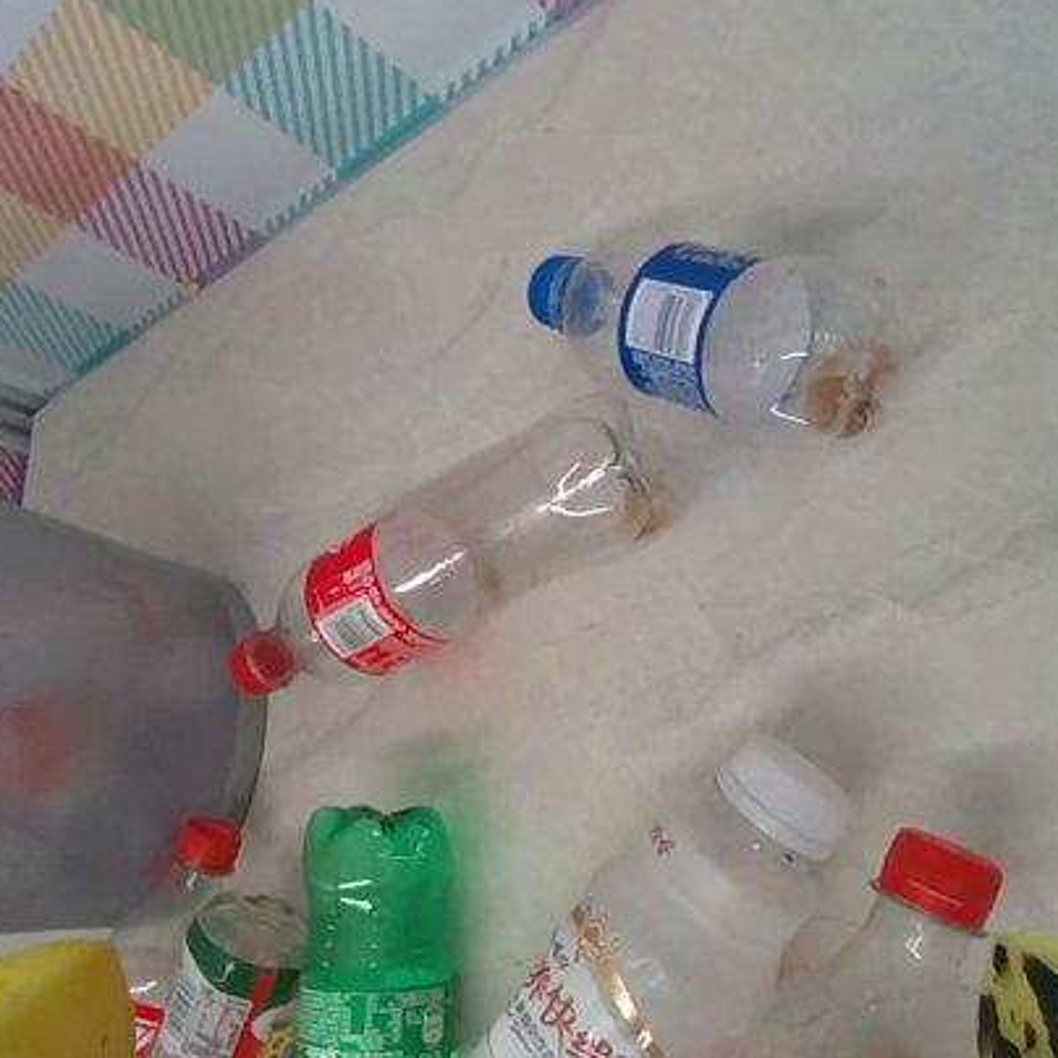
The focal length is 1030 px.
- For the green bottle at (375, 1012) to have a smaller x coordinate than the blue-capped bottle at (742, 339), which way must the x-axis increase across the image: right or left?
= right
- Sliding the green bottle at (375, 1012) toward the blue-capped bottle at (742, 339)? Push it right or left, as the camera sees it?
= right
